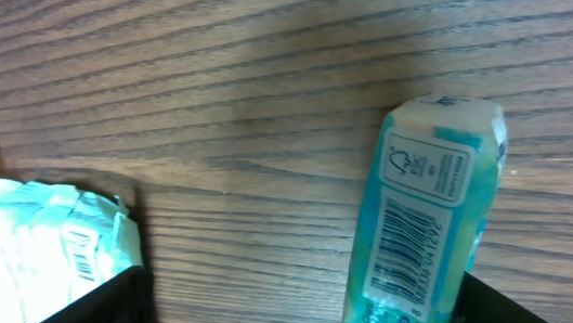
In this image, the depth of pixel 351,210 is roughly 13.5 centimeters.
The distance between the lens and pixel 511,196 is 11.8 centimeters.
In this image, the depth of pixel 278,240 is roughly 14.7 centimeters.
A string stretched from pixel 278,240 to pixel 511,196 would measure 8.9 centimeters.
In camera coordinates, pixel 442,160 has a depth of 6.8 centimeters.
A straight line from pixel 520,232 to pixel 351,210 would be 6.1 centimeters long.
From pixel 195,284 to pixel 224,119 it is 8.1 centimeters.
The z-distance from the camera to pixel 195,284 is 16.6 centimeters.
